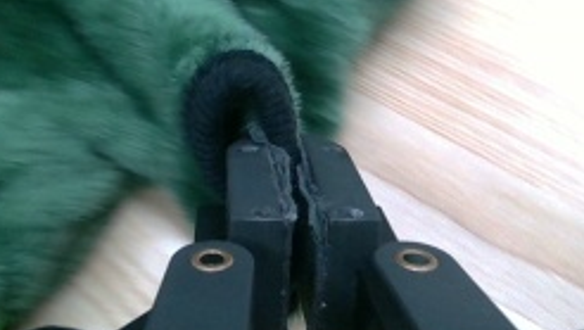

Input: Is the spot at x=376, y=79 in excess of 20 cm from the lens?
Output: no
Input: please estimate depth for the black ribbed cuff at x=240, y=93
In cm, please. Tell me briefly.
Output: 10.3 cm or so.
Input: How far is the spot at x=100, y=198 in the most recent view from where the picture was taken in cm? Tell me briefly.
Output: About 12.4 cm from the camera.
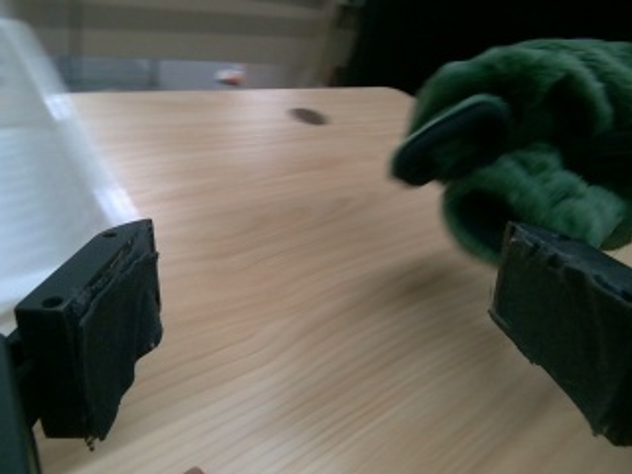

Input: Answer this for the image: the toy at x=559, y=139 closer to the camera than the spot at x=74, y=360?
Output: no
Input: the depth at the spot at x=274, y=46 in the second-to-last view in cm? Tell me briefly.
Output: Looks like 14.2 cm.
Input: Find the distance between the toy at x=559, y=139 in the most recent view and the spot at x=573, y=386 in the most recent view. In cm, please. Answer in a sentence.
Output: I get 19.2 cm.
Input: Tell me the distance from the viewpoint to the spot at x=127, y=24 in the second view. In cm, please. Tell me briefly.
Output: Estimated at 116.1 cm.
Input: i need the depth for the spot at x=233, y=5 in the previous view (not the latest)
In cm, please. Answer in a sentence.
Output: It's roughly 14.0 cm from the lens.
